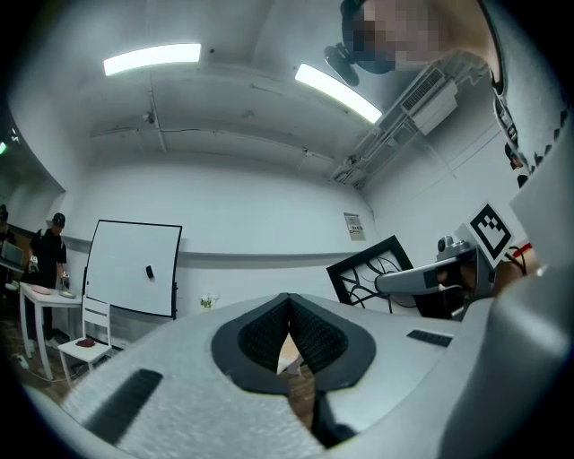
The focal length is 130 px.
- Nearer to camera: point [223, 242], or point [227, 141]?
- point [223, 242]
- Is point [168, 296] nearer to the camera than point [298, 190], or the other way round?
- point [168, 296]
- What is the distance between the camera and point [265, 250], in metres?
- roughly 1.59 metres
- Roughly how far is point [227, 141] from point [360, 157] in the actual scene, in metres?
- roughly 2.40 metres
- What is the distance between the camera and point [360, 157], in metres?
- roughly 2.24 metres
